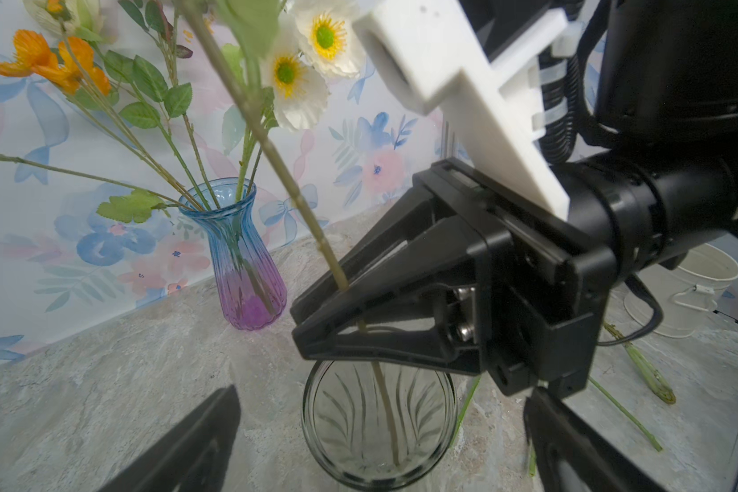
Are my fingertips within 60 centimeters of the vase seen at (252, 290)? yep
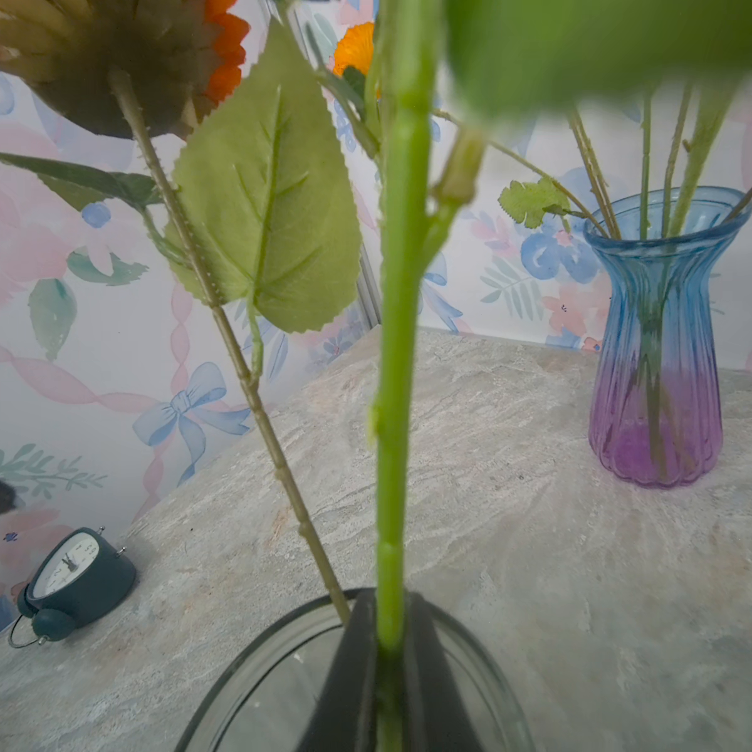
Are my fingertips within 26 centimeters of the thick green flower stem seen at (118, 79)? yep
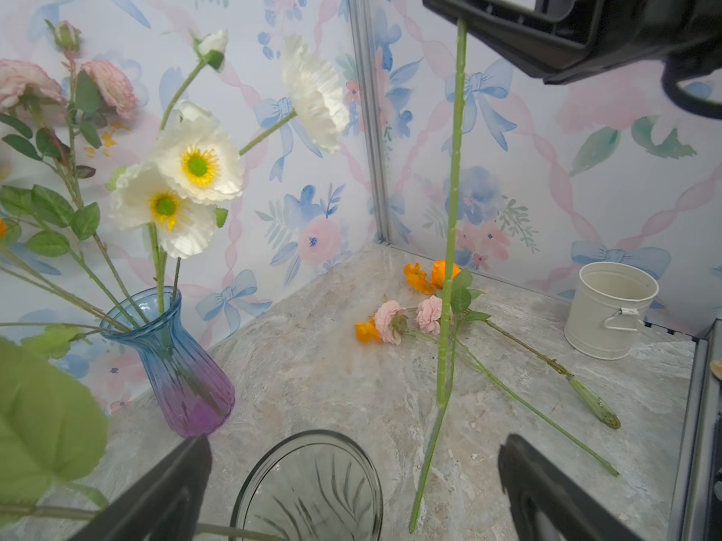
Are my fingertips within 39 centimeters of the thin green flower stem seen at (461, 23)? yep
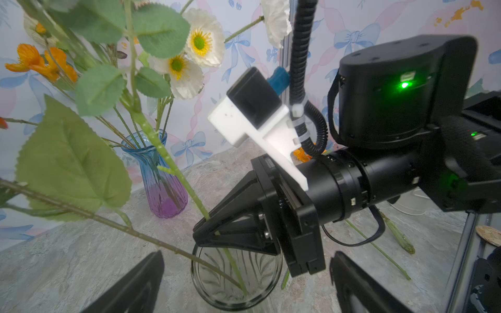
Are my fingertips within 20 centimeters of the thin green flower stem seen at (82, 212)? yep
